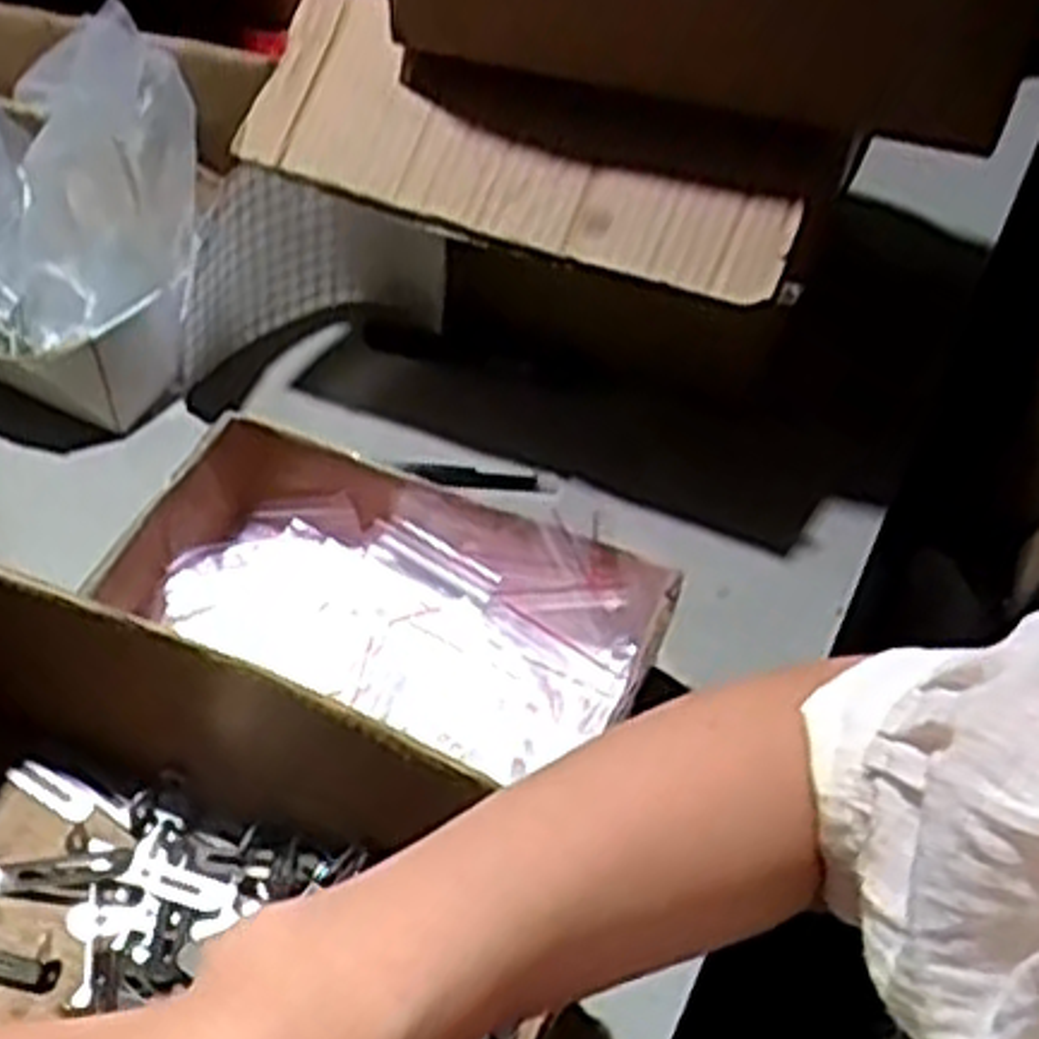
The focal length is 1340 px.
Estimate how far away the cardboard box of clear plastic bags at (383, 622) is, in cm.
68.3
